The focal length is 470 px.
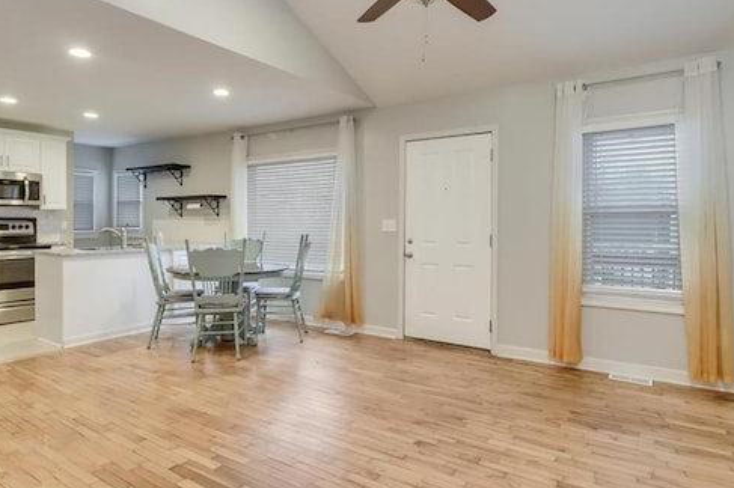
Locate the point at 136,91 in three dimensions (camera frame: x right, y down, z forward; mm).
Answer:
(-2121, -1414, 4343)

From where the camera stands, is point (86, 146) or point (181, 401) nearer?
point (181, 401)

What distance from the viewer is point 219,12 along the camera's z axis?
320cm

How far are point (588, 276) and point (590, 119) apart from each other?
1.27 m

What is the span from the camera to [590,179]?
148 inches

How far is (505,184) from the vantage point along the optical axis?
163 inches

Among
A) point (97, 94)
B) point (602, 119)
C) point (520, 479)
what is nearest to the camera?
point (520, 479)

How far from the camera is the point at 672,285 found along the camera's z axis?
3.49 meters

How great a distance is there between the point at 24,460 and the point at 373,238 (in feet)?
11.0

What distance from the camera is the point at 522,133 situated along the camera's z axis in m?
4.04

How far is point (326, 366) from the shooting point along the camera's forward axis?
3880 millimetres

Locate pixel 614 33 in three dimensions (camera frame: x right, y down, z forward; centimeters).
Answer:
(177, -151, 328)

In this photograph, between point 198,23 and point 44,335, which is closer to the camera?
point 198,23

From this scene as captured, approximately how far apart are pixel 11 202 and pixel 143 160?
1.92 meters

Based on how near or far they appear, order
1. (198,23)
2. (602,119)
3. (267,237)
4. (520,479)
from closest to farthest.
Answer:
(520,479)
(198,23)
(602,119)
(267,237)

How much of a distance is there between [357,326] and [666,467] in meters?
3.23

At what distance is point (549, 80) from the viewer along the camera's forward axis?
3.89 m

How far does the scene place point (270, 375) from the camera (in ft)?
11.9

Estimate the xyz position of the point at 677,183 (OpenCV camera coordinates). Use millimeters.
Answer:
(2254, -445, 3333)

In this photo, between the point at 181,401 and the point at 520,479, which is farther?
the point at 181,401

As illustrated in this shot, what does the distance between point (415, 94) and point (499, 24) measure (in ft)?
3.96

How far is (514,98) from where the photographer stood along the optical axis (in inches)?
161

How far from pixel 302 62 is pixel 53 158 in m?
4.09
